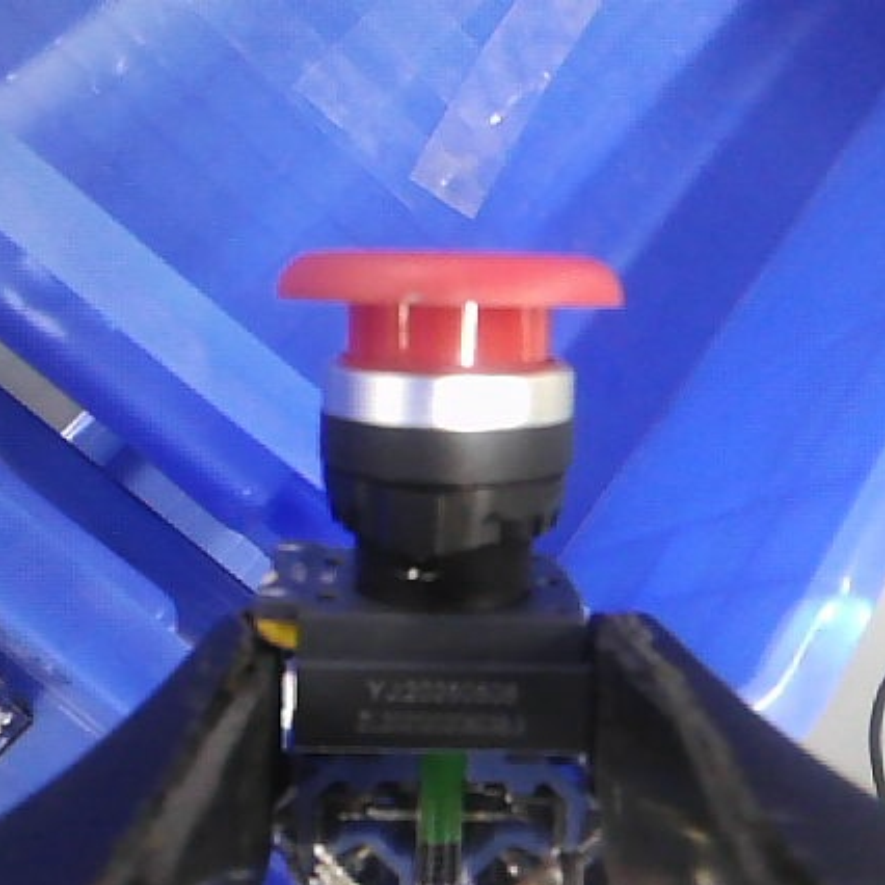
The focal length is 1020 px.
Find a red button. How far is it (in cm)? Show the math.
Location: (431, 312)
Endpoints: (450, 252), (450, 368)
Apparent size = 368 - 252 = 116 px
Actual size ≈ 1.2 cm
Distance from the camera = focal length × actual size / apparent size = 1020 × 1.2 / 116 = 10.6 cm
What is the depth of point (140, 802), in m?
0.076
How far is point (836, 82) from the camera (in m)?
0.466
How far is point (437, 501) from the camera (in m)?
0.106
